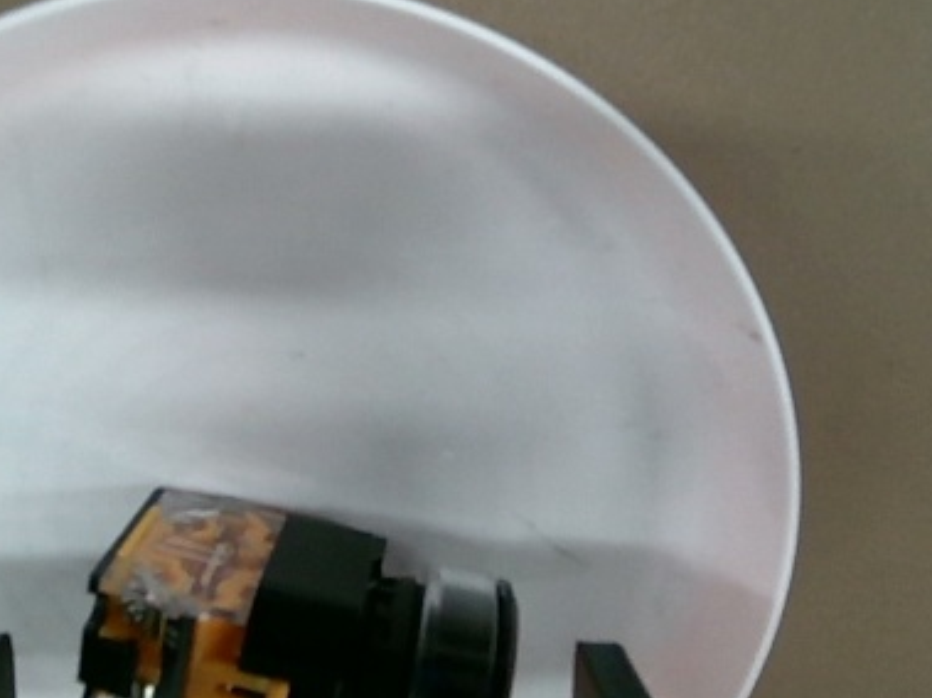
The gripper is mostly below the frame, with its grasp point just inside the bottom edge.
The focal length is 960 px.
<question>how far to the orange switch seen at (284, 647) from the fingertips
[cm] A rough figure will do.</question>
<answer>2cm</answer>
